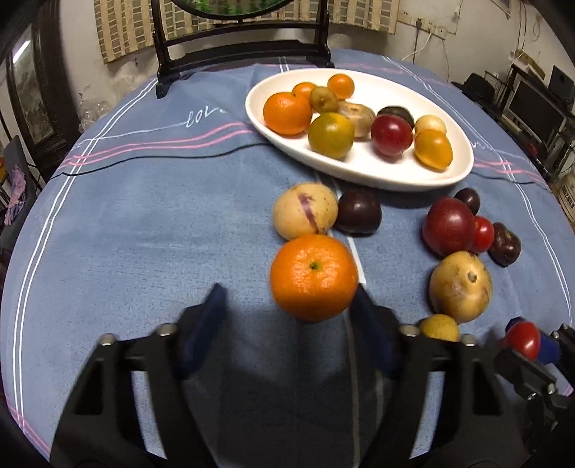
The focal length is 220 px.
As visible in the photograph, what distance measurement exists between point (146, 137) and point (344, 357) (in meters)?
0.294

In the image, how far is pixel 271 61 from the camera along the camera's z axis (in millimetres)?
402

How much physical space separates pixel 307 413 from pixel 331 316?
0.181 ft

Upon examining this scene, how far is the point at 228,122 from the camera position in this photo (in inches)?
7.87

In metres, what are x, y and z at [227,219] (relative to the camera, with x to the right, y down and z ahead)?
(-0.041, -0.006, 0.150)

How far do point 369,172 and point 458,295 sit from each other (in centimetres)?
9.3

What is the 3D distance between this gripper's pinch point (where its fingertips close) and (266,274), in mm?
14

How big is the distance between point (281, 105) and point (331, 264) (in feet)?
0.475

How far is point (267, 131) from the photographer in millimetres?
156

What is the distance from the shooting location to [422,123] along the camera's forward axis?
0.182m

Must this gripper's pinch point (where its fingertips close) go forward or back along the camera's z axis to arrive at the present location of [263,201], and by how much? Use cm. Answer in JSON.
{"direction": "forward", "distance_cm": 2.8}

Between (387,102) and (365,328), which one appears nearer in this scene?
(365,328)

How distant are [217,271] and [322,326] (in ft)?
0.227

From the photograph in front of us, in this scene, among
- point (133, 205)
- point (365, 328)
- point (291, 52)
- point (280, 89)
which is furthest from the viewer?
point (291, 52)

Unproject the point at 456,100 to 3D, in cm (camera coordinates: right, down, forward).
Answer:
(37.6, -28.2, 31.9)

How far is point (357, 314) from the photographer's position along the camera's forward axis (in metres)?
0.098

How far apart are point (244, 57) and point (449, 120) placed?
399 millimetres

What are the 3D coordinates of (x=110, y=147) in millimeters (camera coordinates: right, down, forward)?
(-231, -106, 206)

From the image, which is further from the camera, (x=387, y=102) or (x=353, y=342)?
(x=387, y=102)

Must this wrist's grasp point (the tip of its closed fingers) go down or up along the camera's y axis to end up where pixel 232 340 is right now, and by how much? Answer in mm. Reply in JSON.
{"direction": "down", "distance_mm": 25}

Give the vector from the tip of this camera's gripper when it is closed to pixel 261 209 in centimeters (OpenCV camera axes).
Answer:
(-1.8, -4.8, 2.4)

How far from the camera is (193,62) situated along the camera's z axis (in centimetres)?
33.7

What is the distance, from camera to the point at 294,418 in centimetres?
8.1

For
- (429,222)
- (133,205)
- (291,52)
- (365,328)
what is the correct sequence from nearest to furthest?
(365,328) < (429,222) < (133,205) < (291,52)

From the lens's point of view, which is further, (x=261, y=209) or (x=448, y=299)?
(x=261, y=209)

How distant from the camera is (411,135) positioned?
16.2cm

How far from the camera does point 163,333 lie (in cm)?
6.7
